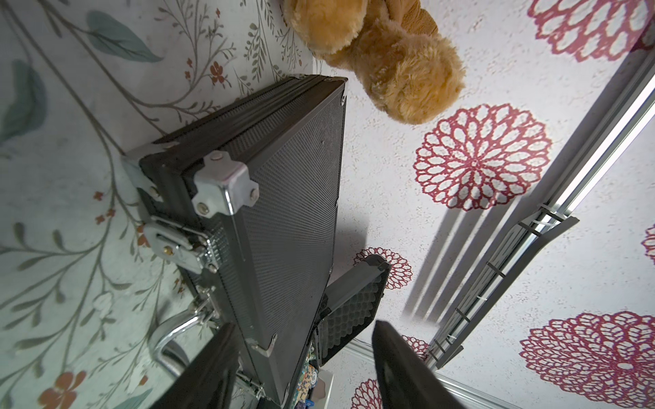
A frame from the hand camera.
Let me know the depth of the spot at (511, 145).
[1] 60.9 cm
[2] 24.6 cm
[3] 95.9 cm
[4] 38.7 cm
[4] 38.7 cm
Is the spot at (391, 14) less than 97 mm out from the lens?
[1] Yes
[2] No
[2] No
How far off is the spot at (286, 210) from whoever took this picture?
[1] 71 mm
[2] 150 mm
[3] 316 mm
[2] 150 mm
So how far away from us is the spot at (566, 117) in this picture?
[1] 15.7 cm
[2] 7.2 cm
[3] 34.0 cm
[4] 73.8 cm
[3] 34.0 cm
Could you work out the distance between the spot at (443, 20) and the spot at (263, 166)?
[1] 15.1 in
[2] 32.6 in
[1] 15.1 in
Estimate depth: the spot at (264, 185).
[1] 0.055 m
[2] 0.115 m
[2] 0.115 m
